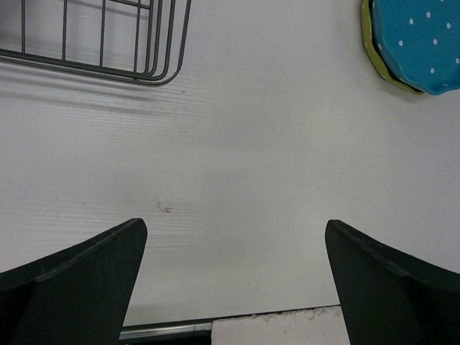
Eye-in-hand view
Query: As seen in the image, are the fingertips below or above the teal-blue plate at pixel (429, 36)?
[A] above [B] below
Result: B
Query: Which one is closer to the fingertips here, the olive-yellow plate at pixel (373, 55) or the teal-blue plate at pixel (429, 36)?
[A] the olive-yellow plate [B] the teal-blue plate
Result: A
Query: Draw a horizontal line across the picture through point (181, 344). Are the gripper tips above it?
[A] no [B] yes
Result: B
